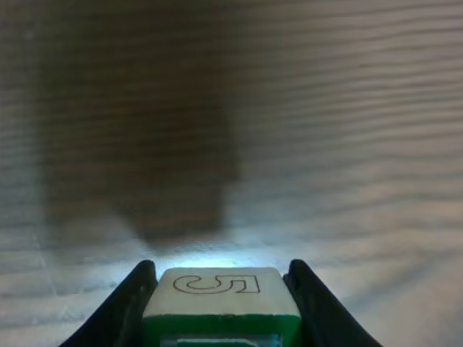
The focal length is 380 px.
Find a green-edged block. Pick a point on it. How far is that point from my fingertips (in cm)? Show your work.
Where the fingertips would meet: pixel (211, 283), depth ~ 9.5 cm
Green-edged block: pixel (218, 308), depth ~ 7.0 cm
Forward = object depth - fingertip depth = 7.0 - 9.5 = -2.5 cm
Right of the fingertips ~ 0.2 cm
Down from the fingertips ~ -0.4 cm
Straight-line distance = sqrt(forward**2 + right**2 + down**2) = sqrt((-2.5)**2 + 0.2**2 + (-0.4)**2) = 2.5 cm
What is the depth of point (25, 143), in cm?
11.6
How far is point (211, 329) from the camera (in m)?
0.067
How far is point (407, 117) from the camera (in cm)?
13.6
